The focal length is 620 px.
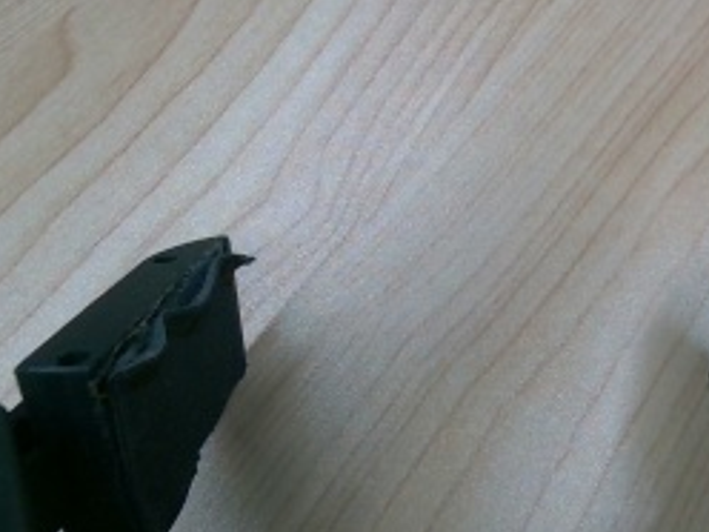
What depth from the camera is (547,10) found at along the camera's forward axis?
0.433ft

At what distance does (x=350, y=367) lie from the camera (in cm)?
10.0

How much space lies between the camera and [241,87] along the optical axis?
0.13 m

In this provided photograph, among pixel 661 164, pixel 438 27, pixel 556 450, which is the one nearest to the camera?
pixel 556 450

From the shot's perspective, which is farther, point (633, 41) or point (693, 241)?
point (633, 41)

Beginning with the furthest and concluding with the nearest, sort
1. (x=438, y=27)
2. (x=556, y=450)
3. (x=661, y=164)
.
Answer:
(x=438, y=27)
(x=661, y=164)
(x=556, y=450)

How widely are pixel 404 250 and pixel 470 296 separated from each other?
0.01 metres

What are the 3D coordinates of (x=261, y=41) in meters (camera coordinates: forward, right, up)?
(0.136, -0.019, 0.047)

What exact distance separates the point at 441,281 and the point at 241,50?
6.8 cm

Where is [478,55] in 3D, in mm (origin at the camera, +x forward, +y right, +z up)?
(128, 26, 44)

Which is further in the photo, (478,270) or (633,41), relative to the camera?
(633,41)

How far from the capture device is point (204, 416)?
3.26 inches

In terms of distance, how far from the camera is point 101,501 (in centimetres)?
6.7

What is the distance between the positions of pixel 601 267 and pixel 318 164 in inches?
2.17

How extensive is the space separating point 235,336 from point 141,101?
6.1 centimetres

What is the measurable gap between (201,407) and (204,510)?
0.02 metres

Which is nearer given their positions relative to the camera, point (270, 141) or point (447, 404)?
point (447, 404)

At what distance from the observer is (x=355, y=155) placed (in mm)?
120

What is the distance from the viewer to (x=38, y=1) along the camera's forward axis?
148mm

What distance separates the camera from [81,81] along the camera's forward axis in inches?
5.34

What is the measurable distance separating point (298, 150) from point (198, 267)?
43mm

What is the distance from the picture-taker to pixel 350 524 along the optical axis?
0.09 meters

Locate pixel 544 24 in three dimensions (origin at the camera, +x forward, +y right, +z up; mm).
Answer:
(130, 41, 52)
